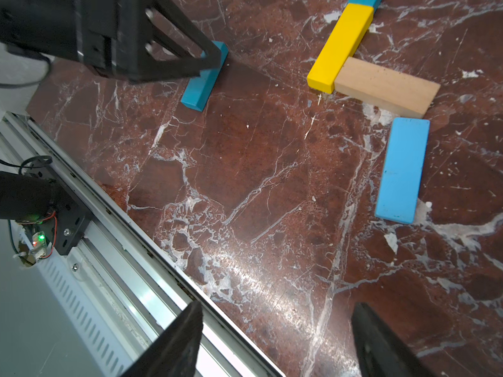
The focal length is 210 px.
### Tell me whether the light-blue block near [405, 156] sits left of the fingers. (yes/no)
No.

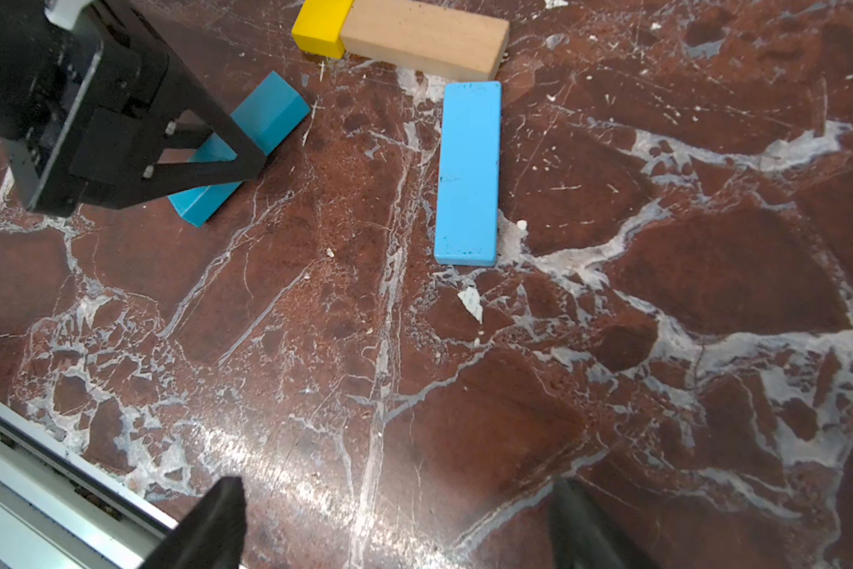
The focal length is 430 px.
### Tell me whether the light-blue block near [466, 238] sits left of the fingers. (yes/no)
No.

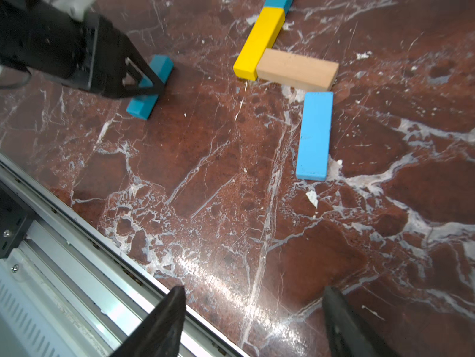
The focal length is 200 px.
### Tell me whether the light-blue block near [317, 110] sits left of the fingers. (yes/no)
No.

